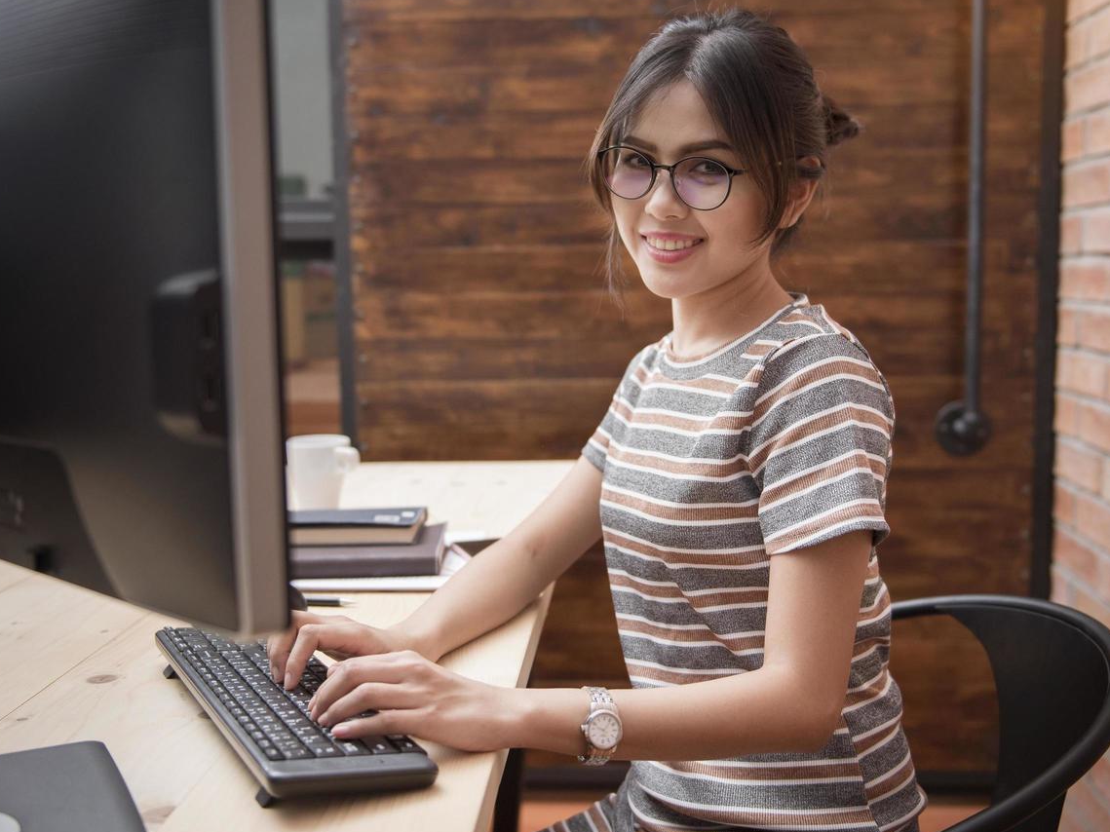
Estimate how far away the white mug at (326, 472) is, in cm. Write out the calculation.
Endpoints: (322, 433), (322, 509)
Physical size ≈ 10.4 cm
Size in pixels = 509 - 433 = 76 px
Focal length ≈ 1220 px
Distance = focal length · physical size / size in pixels = 1220 · 10.4 / 76 = 166.9 cm
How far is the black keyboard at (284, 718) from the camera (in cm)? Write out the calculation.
Endpoints: (155, 634), (435, 780)
Physical size ≈ 22.6 cm
Size in pixels = √((435 - 155)² + (780 - 634)²) = 316 px
Distance = focal length · physical size / size in pixels = 1220 · 22.6 / 316 = 87.3 cm
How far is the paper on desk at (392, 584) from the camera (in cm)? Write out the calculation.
Endpoints: (301, 590), (466, 549)
Physical size ≈ 19.3 cm
Size in pixels = √((466 - 301)² + (590 - 549)²) = 170 px
Distance = focal length · physical size / size in pixels = 1220 · 19.3 / 170 = 138.5 cm
